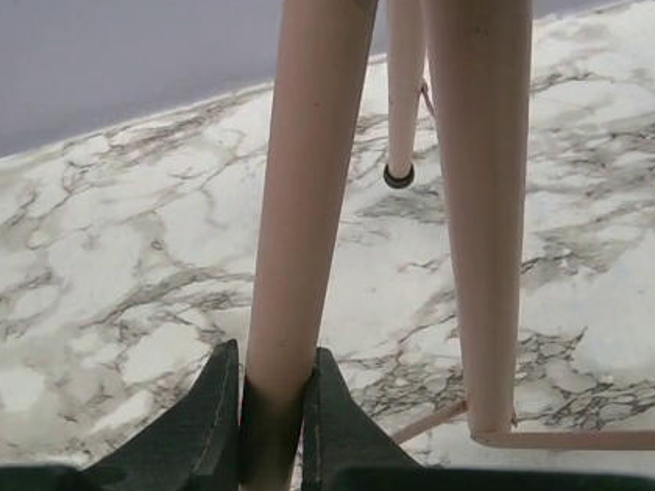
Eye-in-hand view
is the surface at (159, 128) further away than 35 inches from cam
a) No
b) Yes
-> a
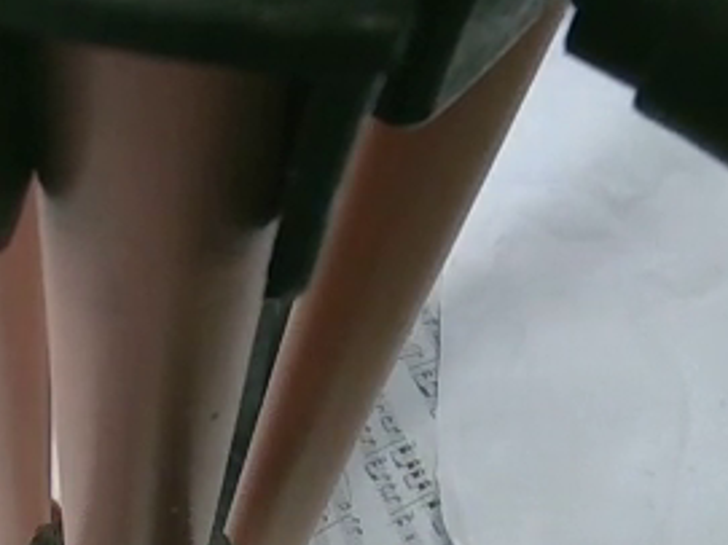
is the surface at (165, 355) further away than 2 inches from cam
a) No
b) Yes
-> b
